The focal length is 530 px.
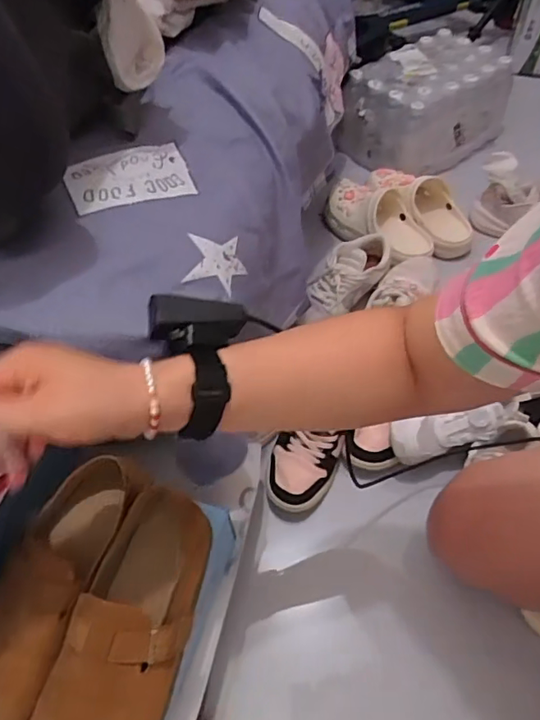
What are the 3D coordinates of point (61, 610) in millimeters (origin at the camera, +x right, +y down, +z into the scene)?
(-179, 214, 466)

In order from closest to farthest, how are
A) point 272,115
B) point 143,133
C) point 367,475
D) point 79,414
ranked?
point 79,414 → point 143,133 → point 272,115 → point 367,475

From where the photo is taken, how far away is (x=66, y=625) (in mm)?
467

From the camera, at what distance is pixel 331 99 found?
3.117 ft

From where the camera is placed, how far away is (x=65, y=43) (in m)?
0.522

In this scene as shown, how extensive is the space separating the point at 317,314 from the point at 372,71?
618mm

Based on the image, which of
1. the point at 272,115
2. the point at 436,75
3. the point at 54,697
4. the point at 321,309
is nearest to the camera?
the point at 54,697

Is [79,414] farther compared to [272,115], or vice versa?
[272,115]

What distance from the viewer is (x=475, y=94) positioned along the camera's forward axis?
1.133 metres

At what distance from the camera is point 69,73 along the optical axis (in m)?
0.548

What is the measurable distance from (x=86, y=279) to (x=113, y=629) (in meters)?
0.303

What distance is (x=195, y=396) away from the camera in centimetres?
37.0

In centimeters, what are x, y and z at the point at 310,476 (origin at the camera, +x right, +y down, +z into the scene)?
(5.9, 16.9, 77.9)

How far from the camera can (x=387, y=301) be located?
0.908 metres

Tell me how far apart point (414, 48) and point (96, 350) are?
1128 mm

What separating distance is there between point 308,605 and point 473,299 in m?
0.970

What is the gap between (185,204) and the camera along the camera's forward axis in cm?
57.4

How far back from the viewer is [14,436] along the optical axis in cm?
32.5

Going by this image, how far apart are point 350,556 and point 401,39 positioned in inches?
56.68

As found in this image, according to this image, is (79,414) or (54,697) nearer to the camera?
(79,414)

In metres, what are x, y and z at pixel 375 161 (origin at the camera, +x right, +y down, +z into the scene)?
(0.252, -0.476, 1.237)

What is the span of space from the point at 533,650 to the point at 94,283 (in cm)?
68.8

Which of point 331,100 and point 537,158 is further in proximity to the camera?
point 537,158
